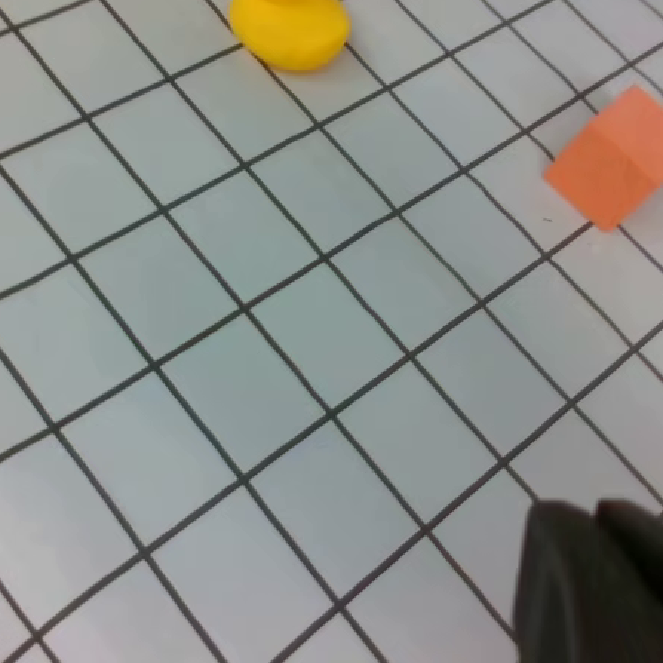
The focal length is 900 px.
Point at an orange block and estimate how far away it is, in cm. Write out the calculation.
Pixel: (622, 159)
Endpoints: (586, 123), (655, 191)
Apparent size = √((655 - 586)² + (191 - 123)²) = 97 px
True size ≈ 3.7 cm
Distance = focal length × true size / apparent size = 900 × 3.7 / 97 = 34.3 cm
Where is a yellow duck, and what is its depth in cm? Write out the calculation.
Pixel: (288, 12)
Endpoints: (229, 11), (344, 11)
Apparent size = 344 - 229 = 115 px
True size ≈ 4.7 cm
Distance = focal length × true size / apparent size = 900 × 4.7 / 115 = 36.8 cm
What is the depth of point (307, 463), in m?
0.297
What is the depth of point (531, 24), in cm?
42.1
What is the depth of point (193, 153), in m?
0.343
